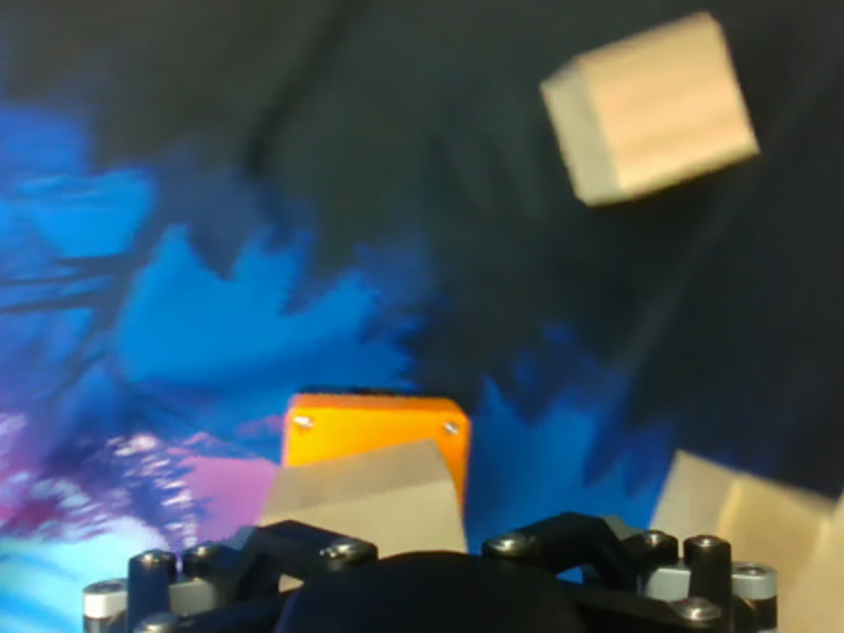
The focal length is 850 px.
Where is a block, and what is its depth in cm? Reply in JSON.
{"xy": [647, 102], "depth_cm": 35.5}
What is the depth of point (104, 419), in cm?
38.5
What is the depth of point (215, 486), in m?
0.39
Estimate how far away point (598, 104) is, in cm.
35.2
